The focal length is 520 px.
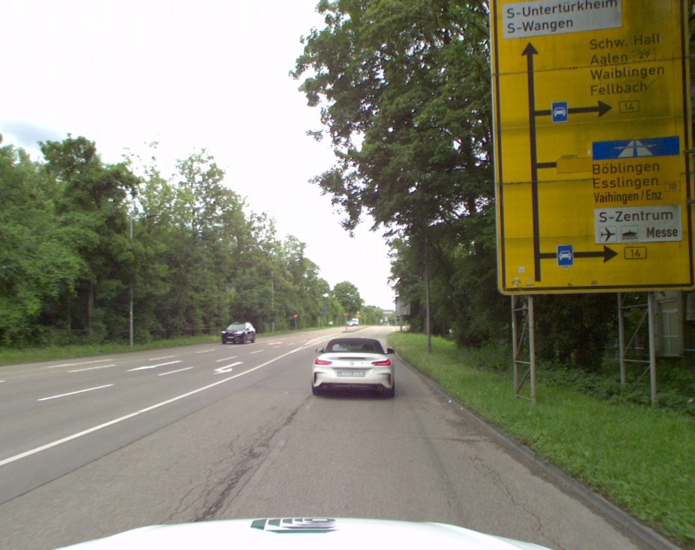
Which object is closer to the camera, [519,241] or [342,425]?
[342,425]

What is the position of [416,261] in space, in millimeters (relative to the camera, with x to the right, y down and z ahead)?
(3117, -547, 25423)

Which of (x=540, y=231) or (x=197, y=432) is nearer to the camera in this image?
(x=197, y=432)

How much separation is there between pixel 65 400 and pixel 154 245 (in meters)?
23.0

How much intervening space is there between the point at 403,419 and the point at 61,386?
29.7 ft

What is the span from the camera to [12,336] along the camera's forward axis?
21.0m

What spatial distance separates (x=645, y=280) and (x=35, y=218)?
27683 millimetres

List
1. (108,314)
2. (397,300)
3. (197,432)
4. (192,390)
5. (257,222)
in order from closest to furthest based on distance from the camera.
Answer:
(197,432)
(192,390)
(108,314)
(257,222)
(397,300)

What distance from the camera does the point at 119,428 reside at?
285 inches

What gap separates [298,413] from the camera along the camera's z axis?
9047 mm

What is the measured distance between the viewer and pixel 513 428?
270 inches

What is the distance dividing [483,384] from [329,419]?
4447 millimetres

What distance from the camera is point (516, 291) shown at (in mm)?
9817

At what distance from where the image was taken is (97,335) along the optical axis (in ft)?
82.7

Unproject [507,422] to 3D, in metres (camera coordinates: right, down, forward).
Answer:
(2.20, 2.06, 7.44)

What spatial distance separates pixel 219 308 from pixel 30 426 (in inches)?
1657

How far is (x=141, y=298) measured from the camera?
31.2 metres

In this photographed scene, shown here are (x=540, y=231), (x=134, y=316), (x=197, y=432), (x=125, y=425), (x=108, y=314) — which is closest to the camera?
(x=197, y=432)

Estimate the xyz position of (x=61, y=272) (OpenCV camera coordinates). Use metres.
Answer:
(-13.08, -0.13, 22.22)

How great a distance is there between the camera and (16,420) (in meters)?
7.62

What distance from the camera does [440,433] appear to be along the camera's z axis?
7599mm

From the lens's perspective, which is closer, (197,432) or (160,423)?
(197,432)

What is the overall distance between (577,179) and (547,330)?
7.17 metres
